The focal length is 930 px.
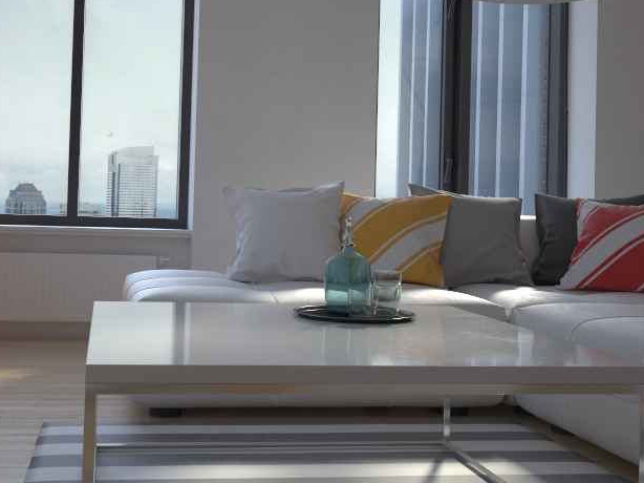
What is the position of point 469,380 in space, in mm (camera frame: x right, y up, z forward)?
(274, -259, 1795)

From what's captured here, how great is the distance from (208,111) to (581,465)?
2861 mm

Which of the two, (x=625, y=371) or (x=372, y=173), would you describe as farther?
(x=372, y=173)

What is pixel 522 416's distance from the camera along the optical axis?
11.5ft

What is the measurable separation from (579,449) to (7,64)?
372cm

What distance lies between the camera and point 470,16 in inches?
221

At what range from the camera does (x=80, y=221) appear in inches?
202

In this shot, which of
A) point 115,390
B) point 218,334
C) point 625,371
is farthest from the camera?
point 218,334

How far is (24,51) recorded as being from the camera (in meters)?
5.15

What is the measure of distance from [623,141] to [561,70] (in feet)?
1.96

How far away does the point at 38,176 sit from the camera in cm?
520

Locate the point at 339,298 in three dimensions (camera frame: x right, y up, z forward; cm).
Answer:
(5, -16, 257)

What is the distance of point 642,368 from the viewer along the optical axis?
6.15ft

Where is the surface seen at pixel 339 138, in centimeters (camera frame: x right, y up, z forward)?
(9, 57, 512)

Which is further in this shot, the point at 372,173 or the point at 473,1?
the point at 473,1

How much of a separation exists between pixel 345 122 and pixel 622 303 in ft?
6.70

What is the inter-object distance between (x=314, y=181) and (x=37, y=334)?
1.71m

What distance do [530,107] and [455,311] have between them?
337 cm

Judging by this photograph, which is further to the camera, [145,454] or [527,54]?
[527,54]

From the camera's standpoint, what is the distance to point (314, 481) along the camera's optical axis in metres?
2.51

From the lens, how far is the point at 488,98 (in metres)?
5.80

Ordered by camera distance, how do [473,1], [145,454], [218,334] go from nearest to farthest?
[218,334]
[145,454]
[473,1]

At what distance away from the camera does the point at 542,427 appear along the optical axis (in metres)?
3.34
